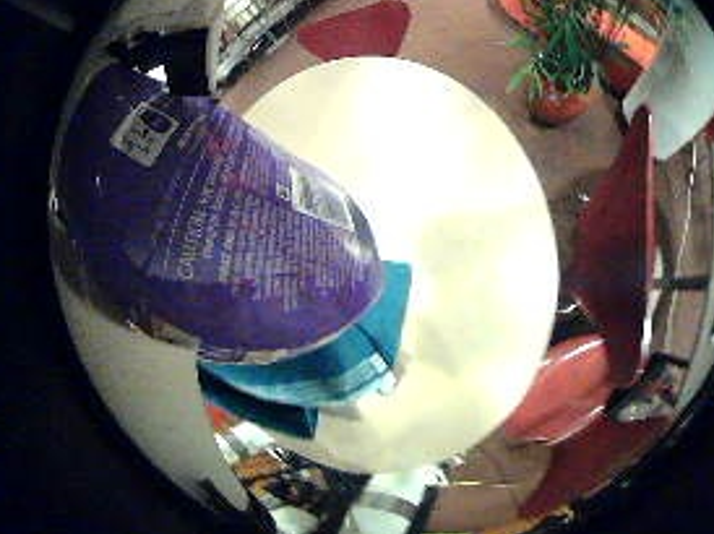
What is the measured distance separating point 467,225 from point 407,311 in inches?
4.89

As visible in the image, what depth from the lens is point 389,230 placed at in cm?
24.2

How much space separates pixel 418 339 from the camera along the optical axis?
229mm

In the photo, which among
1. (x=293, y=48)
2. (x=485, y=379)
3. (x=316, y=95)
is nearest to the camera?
(x=485, y=379)

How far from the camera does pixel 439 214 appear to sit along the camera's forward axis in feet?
0.693

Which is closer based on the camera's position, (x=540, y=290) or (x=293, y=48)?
(x=540, y=290)

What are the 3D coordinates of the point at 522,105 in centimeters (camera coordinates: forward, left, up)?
(60.4, -95.4, 90.4)

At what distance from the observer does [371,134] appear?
0.832ft

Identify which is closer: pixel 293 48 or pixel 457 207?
pixel 457 207

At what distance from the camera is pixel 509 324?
178mm

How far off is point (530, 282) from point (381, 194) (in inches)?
8.40

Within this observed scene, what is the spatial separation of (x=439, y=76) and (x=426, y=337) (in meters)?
0.385

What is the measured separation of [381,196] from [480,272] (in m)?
0.156

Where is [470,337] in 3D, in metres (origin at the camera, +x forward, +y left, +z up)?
(0.200, -0.121, -0.087)

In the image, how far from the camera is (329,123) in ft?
0.970

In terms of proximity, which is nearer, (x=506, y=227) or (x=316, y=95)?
(x=506, y=227)

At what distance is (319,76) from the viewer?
323mm

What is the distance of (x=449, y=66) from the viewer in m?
0.798

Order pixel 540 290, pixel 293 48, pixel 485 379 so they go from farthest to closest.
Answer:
pixel 293 48 → pixel 485 379 → pixel 540 290

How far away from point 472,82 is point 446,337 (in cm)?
149.8

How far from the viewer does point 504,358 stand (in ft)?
0.593

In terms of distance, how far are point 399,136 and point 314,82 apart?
1.023 ft

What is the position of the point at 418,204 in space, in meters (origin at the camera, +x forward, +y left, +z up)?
(0.223, -0.074, 0.075)
